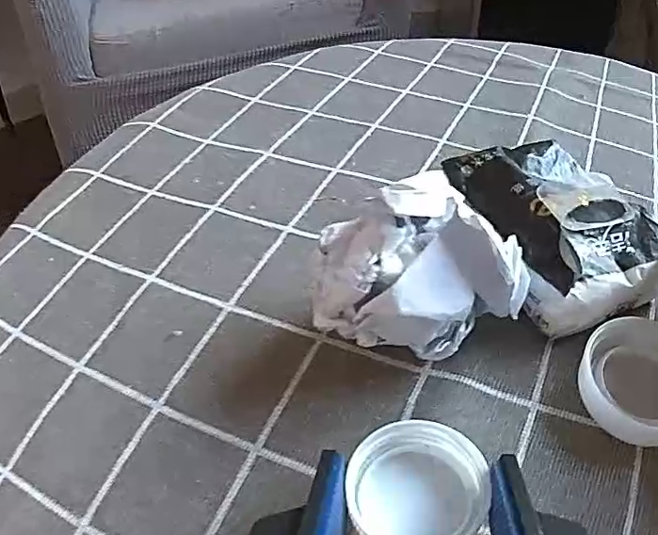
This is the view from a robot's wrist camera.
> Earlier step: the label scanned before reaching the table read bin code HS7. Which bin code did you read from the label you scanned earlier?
The bin code I read was HS7.
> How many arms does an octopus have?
Eight arms
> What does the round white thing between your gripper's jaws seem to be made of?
Plastic
> Which is at less depth: the crumpled white paper ball at column 413, row 279 or the black foil packet at column 563, row 235?
crumpled white paper ball
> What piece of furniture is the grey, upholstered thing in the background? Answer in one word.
Sofa
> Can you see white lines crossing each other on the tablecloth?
Yes, you can.
